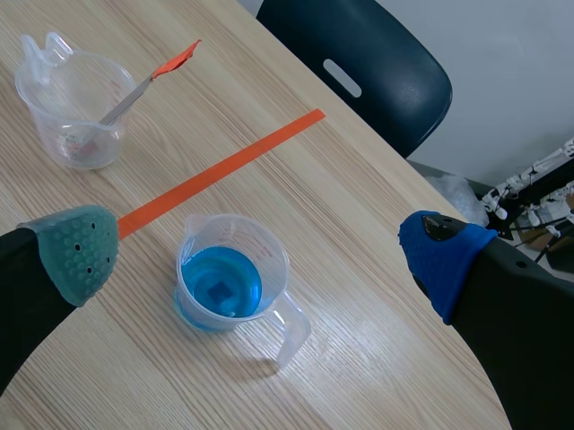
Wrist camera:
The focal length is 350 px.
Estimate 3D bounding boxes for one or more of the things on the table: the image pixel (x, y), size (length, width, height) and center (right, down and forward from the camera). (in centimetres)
- clear plastic measuring cup: [245, 235], [12.6, 9.2, 8.7], [-4.1, 6.7, 31.8] cm

